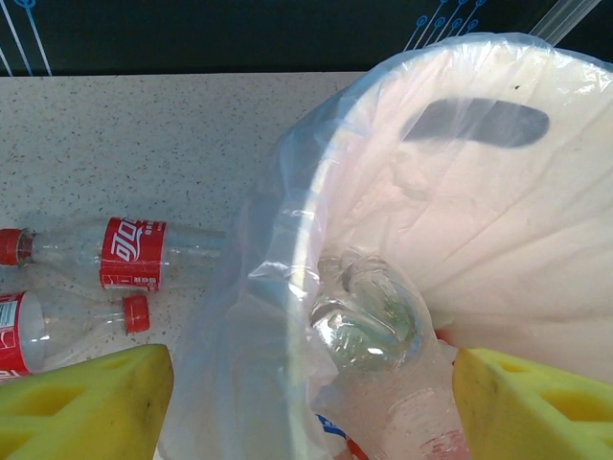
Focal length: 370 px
Q: If a grasp were aimed at the exact centre of this view, on which side of the gripper would the red cap at (x=135, y=304) be, right or left?
A: left
Q: Could the gripper sweep through the whole right half of the photo and hit the red cap at (x=135, y=304)?
A: no
Q: If you stood behind the camera looking the way it points, which hand would be on the side of the red-labelled bottle at (x=116, y=253): left or right?
A: left
